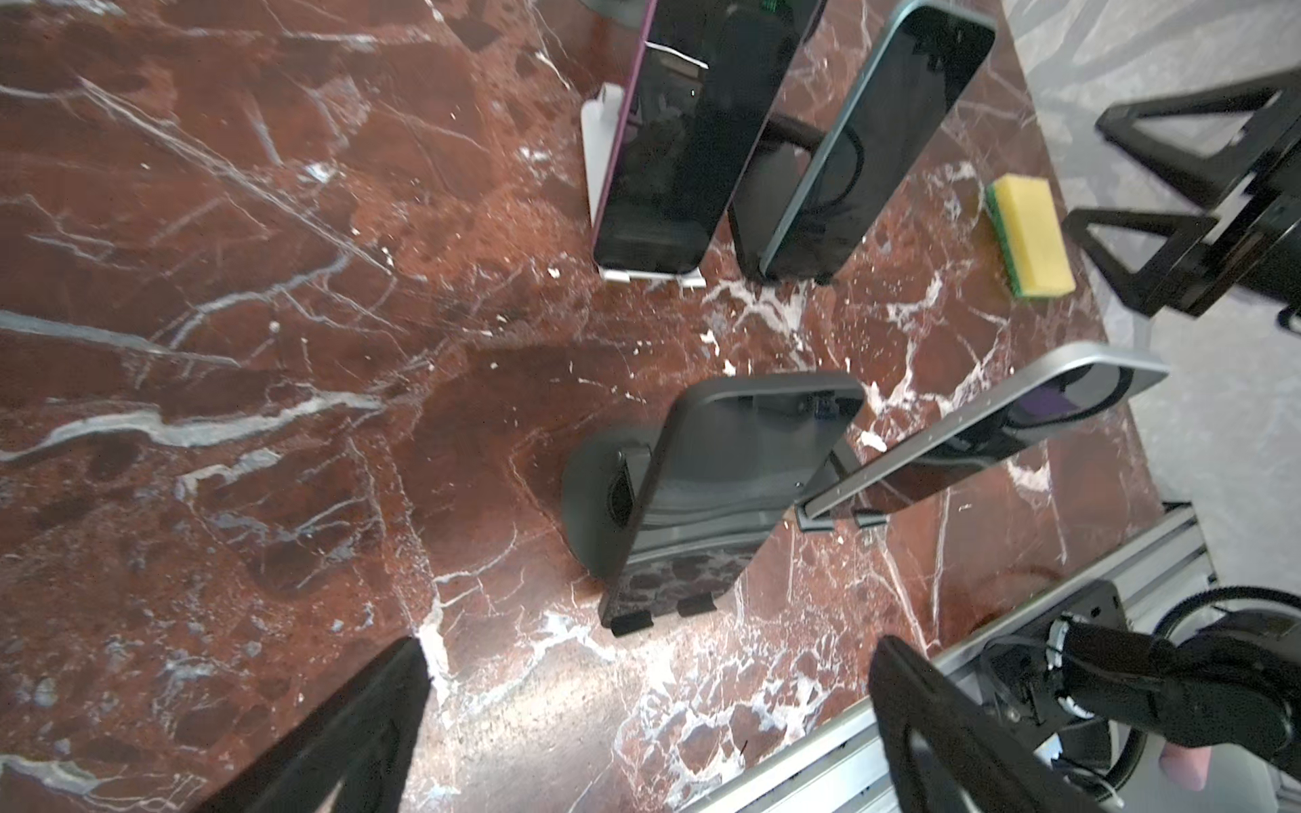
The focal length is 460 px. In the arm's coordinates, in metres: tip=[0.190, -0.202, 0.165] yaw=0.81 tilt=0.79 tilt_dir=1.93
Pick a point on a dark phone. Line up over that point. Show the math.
Dark phone: at (752, 433)
Spot straight below the gripper: (520, 580)
Error right in the image ≈ 0.047 m
Error up in the image ≈ 0.052 m
Image right, in the arm's axes = (cos(yaw), sin(yaw)) = (cos(0.81), sin(0.81)) = (0.689, 0.724)
Image up, in the arm's axes = (-sin(yaw), cos(yaw)) = (-0.724, 0.689)
Move = error right × image right + error up × image up = 0.047 × (0.689, 0.724) + 0.052 × (-0.724, 0.689) = (-0.005, 0.070) m
New position = tip + move = (0.190, -0.202) + (-0.005, 0.070) = (0.185, -0.132) m
Distance to move = √((-0.005)² + 0.070²) = 0.070 m
Lined up before the move (within 0.02 m)? 0.070 ≥ 0.02, so no
